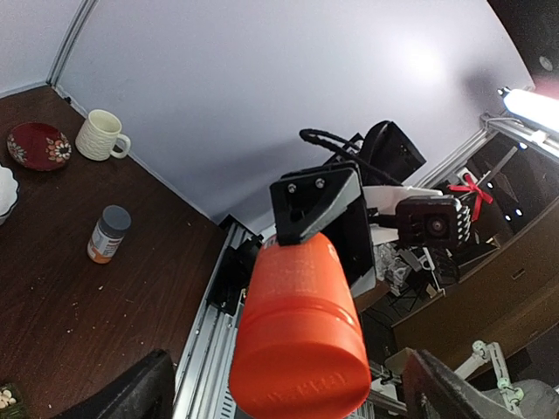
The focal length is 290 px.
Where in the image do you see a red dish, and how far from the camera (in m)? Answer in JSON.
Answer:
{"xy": [40, 145], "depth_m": 0.473}

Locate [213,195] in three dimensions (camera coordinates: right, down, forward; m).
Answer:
(-0.208, -0.062, 0.810)

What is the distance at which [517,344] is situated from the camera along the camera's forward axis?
2026mm

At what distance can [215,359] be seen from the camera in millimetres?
504

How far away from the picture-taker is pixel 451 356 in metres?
2.228

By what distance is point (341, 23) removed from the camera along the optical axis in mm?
565

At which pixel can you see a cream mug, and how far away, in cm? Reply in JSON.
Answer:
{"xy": [102, 136], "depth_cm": 55.4}

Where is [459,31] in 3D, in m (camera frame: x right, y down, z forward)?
(0.422, -0.455, 0.534)

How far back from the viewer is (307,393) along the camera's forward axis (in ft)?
0.294

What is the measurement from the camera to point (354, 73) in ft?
2.047

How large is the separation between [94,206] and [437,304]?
311.9 cm

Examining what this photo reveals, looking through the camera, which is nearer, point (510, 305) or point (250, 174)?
point (250, 174)

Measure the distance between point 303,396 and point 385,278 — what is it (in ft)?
2.985

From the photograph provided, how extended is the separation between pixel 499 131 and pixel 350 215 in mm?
647

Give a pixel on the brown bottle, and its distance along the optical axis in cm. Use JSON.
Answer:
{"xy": [108, 233], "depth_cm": 41.0}

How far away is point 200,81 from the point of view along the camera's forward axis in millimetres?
653

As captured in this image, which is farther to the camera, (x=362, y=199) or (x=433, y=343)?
(x=433, y=343)

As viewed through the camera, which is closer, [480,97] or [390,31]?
[390,31]

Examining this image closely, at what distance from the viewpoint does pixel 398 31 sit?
0.560 metres

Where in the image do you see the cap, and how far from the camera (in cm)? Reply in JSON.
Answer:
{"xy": [297, 366], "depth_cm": 8.6}

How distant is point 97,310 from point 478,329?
285.9 centimetres
